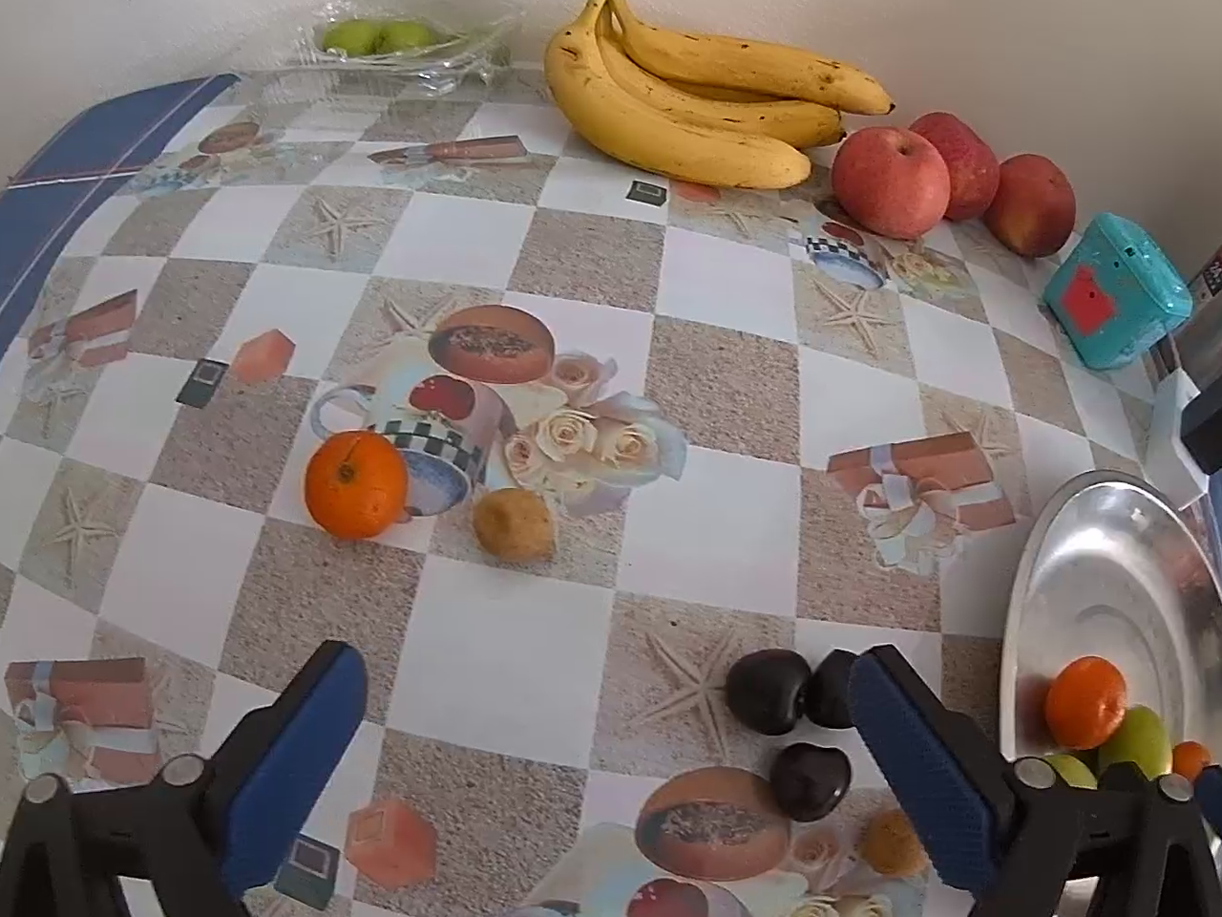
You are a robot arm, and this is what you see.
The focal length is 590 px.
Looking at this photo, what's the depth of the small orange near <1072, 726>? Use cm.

16.3

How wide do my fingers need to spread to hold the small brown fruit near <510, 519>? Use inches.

1.0

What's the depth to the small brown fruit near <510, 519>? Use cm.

18.2

